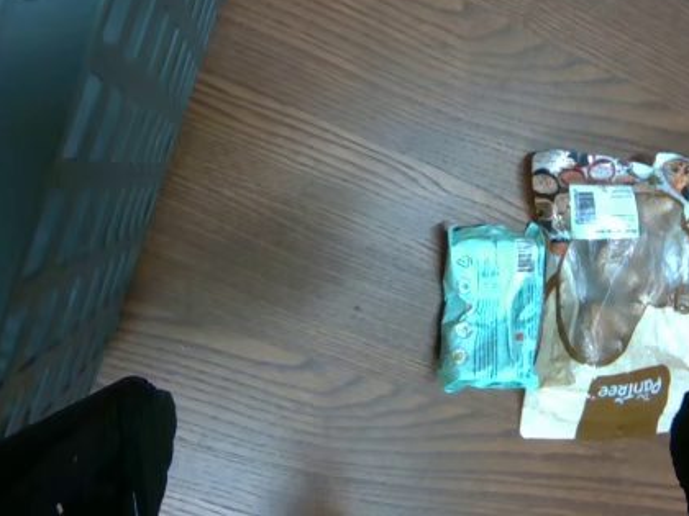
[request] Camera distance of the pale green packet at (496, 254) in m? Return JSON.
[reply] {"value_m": 0.381}
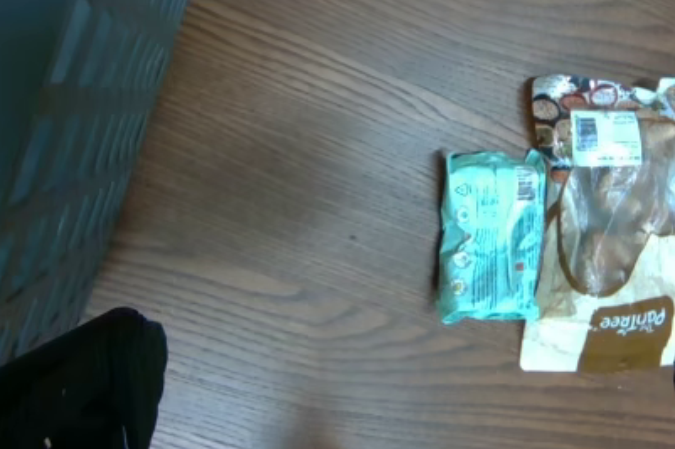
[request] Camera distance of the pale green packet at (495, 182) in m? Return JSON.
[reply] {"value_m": 0.381}
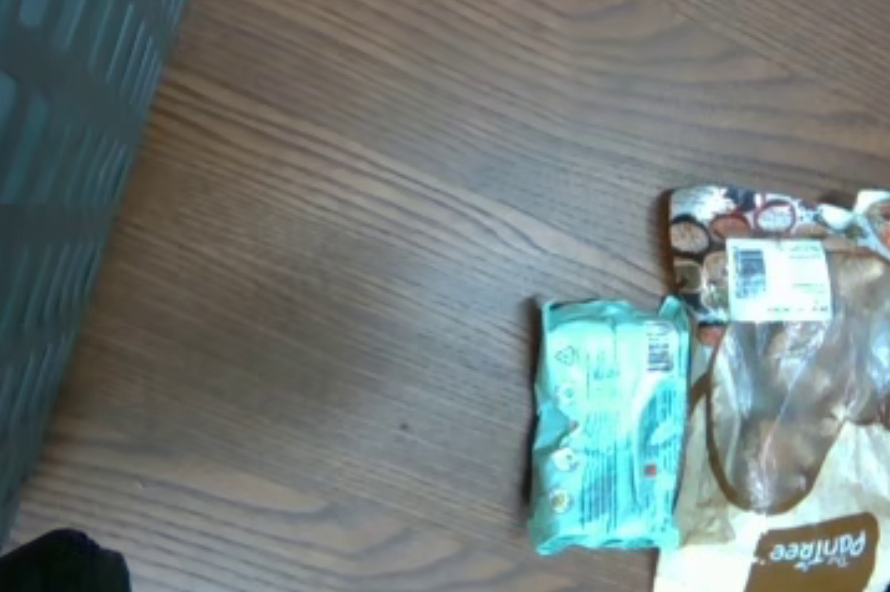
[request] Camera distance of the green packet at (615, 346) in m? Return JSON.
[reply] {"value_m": 0.381}
